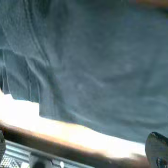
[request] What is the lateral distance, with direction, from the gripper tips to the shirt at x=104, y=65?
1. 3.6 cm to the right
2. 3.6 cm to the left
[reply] 1. 3.6 cm to the right
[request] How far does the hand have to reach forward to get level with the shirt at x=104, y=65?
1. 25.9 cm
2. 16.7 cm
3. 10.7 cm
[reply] 3. 10.7 cm
